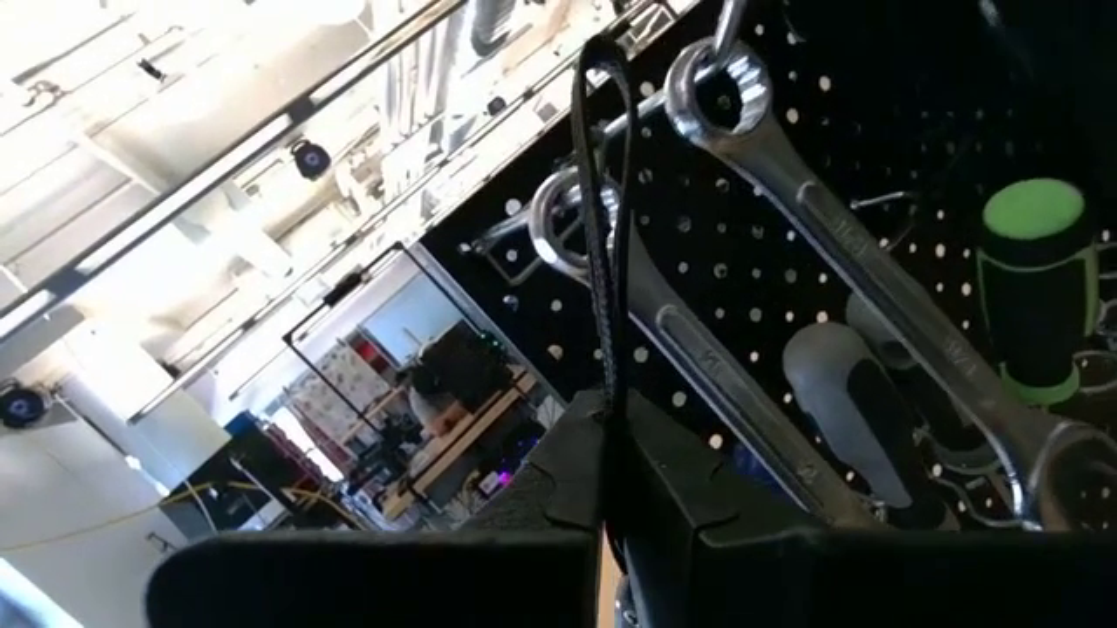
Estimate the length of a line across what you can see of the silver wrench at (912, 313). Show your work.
Actual span ≈ 12.8 cm
Endpoints: (677, 58), (1077, 492)
Span in the image = √((1077 − 677)² + (492 − 58)²) = 590 px
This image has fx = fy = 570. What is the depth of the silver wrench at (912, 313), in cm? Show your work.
Distance from the camera = focal length × actual span / span in the image = 570 × 12.8 / 590 = 12.4 cm
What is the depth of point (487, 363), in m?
3.110
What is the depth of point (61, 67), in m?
2.624
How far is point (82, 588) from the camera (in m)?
3.213
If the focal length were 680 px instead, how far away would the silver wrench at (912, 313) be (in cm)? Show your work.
Distance from the camera = focal length × actual span / span in the image = 680 × 12.8 / 590 = 14.8 cm
